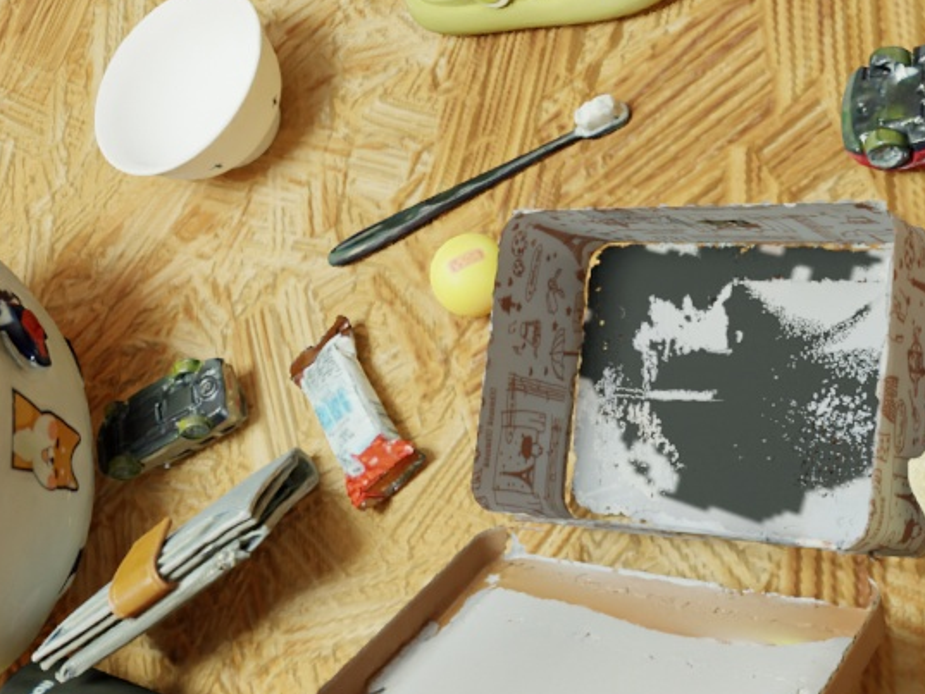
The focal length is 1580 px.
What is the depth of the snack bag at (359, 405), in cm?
77.4
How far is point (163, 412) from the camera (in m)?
0.812
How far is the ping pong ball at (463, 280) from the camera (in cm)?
75.8
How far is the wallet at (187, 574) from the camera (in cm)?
75.0
